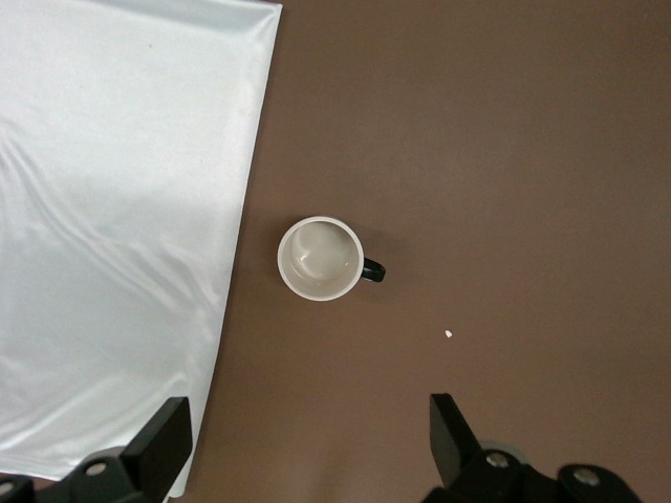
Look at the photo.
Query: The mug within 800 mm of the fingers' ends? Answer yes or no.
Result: yes
